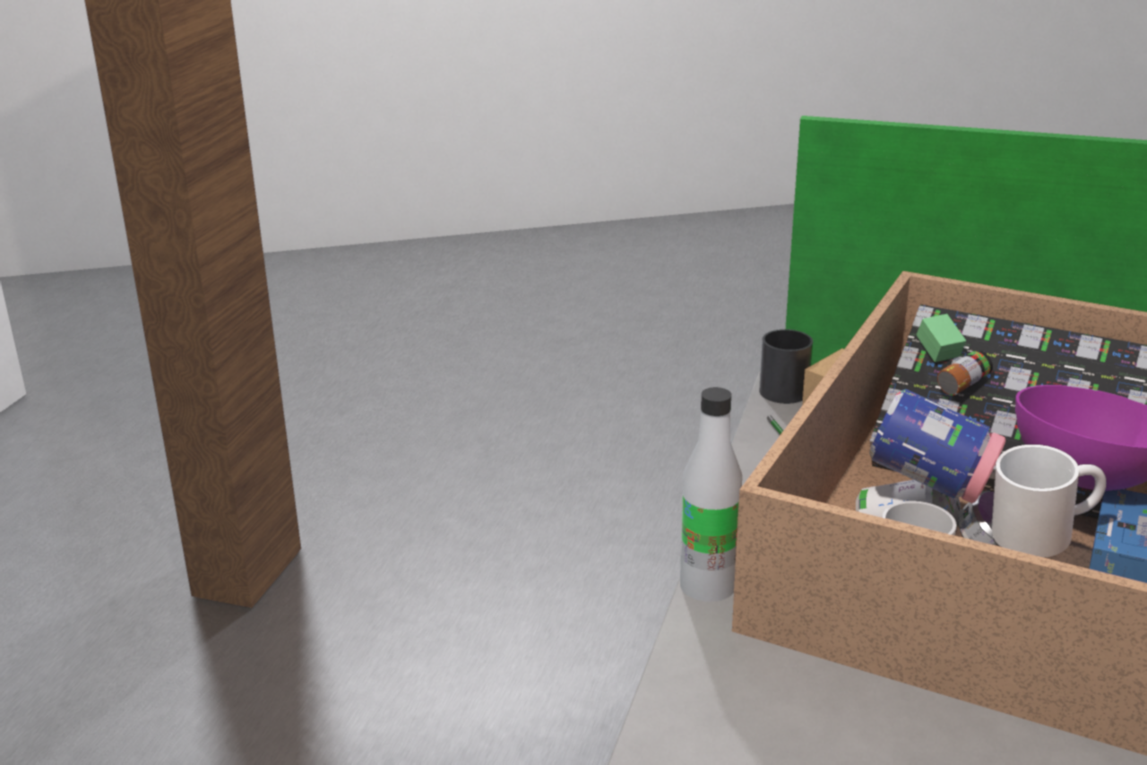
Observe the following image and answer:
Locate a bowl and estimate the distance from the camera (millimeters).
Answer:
(1090, 422), 1506 millimeters

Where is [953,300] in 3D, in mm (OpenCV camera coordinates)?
(492, -106, 1698)

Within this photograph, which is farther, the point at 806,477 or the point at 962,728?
the point at 806,477

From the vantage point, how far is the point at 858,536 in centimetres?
121.5

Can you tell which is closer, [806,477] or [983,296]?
[806,477]

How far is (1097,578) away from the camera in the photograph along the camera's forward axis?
44.23 inches

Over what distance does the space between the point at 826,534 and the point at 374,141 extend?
3.445 m

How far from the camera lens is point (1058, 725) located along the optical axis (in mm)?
1201

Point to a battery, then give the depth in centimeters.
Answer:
(964,372), 154.9 centimeters

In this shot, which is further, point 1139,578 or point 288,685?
point 288,685

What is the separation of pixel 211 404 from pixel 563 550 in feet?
2.772

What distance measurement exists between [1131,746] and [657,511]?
189.0 cm

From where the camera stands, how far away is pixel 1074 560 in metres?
1.432

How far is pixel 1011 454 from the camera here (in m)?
1.347

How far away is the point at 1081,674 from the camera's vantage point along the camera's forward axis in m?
1.168

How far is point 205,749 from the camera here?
2365 millimetres

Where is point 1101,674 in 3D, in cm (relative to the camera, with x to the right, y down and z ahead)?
(46.6, 25.7, 115.8)

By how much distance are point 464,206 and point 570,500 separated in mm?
1788

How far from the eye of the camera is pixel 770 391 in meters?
1.763
